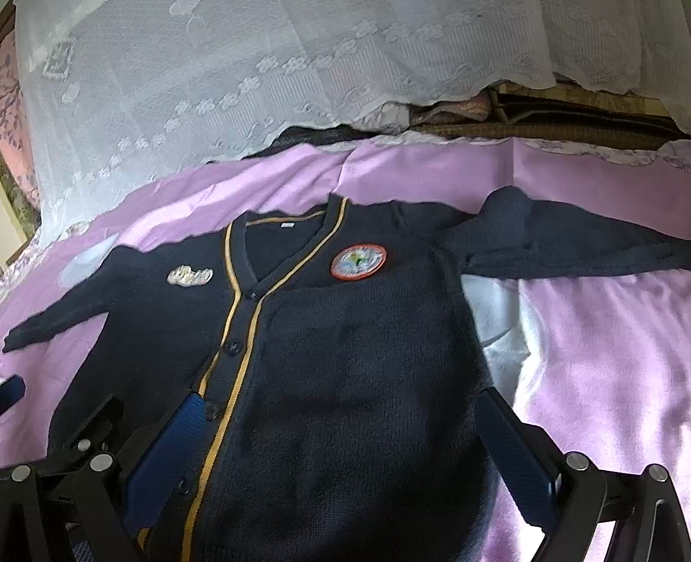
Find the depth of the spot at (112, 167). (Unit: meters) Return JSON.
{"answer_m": 0.724}
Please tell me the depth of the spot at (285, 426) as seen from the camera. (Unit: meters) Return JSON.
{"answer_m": 0.173}
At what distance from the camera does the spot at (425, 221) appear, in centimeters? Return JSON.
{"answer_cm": 33.2}
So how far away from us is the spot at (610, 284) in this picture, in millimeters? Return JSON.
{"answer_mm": 215}
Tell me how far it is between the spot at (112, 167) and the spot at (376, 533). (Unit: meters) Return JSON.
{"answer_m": 0.995}
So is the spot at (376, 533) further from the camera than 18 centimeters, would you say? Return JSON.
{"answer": false}
